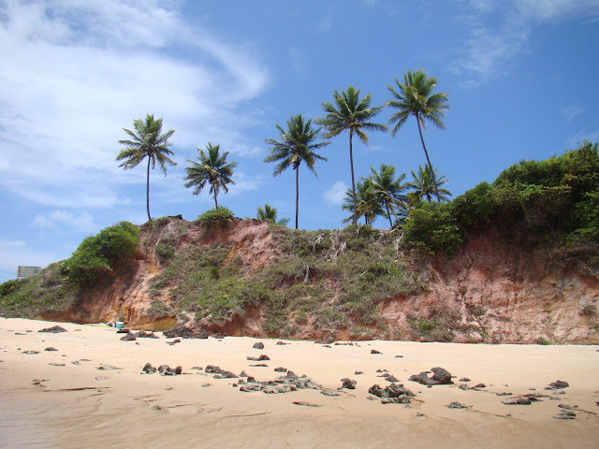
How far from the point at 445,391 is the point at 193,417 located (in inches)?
122

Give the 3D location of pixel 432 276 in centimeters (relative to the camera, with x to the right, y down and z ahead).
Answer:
(589, 230, 1606)

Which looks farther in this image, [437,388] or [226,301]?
[226,301]

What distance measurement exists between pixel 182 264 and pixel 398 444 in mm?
22247

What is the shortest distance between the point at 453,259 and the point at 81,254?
22.0 meters

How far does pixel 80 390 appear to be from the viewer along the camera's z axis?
4621 millimetres

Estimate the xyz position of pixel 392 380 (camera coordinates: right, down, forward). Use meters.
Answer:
(1.35, 2.26, 5.27)

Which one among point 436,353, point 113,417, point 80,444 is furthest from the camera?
point 436,353

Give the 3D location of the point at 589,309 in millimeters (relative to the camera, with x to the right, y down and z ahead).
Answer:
(9955, 2911, 12492)

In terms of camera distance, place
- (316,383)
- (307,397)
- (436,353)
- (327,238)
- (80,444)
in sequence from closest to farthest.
(80,444) < (307,397) < (316,383) < (436,353) < (327,238)

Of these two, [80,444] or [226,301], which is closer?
[80,444]

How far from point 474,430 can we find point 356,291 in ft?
43.3

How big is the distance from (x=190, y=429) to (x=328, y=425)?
1.20m

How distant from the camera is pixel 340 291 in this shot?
16.8 meters

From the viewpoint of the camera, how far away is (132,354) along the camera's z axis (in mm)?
8117

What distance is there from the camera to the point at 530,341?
41.8 ft

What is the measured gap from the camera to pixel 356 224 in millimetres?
21188

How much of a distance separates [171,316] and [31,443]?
16.0 m

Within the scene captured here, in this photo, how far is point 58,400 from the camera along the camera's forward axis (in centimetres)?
414

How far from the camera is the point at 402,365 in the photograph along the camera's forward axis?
708cm

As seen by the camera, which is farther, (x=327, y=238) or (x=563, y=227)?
(x=327, y=238)

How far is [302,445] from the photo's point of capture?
8.96ft

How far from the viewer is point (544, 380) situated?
209 inches
